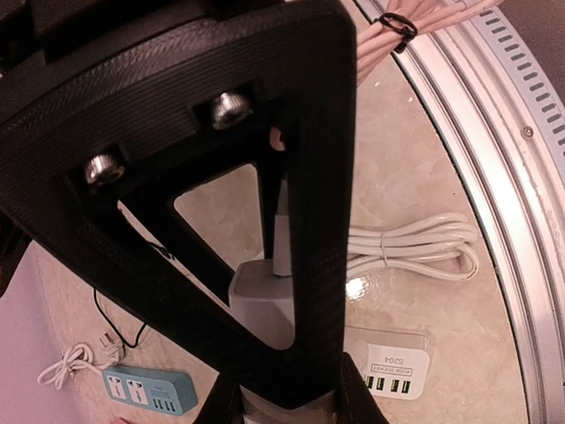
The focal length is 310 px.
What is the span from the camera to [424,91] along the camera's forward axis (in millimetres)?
246

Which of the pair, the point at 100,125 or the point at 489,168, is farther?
the point at 489,168

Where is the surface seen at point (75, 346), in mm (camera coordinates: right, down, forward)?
(-356, 230, 423)

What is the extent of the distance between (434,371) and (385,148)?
0.205m

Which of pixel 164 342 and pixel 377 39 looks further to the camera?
pixel 164 342

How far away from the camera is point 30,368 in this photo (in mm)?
415

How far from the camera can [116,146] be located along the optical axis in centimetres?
4.5

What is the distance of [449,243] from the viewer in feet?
0.767

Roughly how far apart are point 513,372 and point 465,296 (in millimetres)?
93

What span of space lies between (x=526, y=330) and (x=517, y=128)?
176mm

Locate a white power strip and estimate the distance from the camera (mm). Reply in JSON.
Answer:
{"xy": [393, 363], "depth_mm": 221}

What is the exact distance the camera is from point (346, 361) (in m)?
0.085

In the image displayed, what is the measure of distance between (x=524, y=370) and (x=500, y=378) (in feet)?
0.081

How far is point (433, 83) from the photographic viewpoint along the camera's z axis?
0.242 metres

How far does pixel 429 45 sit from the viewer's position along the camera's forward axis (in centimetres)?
24.2

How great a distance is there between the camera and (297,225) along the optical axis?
59mm

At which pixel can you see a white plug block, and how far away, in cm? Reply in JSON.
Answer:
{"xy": [260, 305], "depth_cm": 6.8}

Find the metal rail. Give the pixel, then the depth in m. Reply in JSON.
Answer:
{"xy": [513, 176], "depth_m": 0.214}

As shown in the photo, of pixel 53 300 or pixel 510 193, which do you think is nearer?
pixel 510 193

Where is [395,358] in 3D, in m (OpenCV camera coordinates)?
(0.090, 0.117, 0.221)
